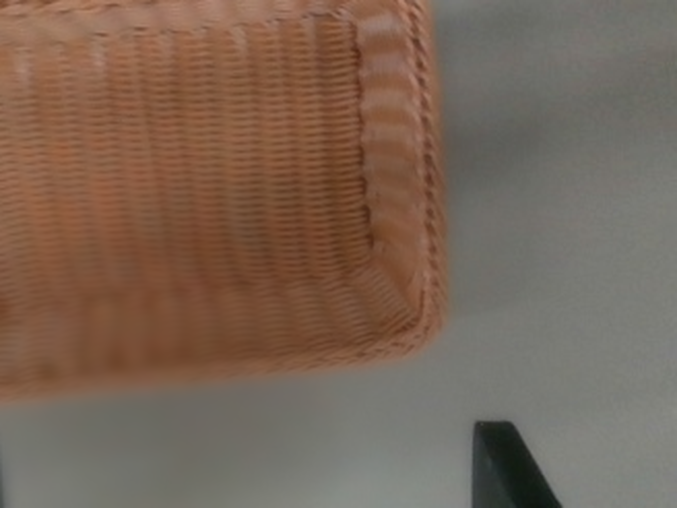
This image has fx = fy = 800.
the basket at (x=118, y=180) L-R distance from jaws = Left: 10 cm.
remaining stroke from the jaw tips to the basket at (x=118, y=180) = 34 cm.
